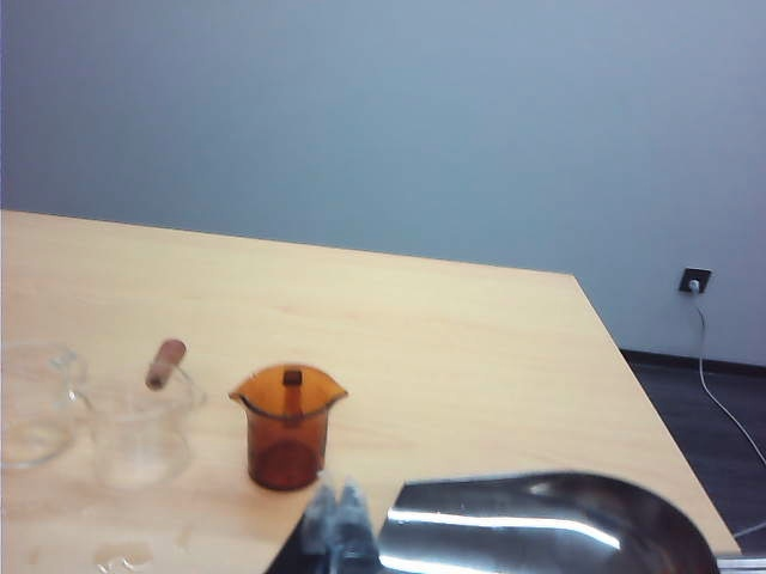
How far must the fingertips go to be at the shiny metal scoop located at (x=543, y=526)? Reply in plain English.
The separation between the fingertips and the shiny metal scoop located at (x=543, y=526) measures 24.4 cm.
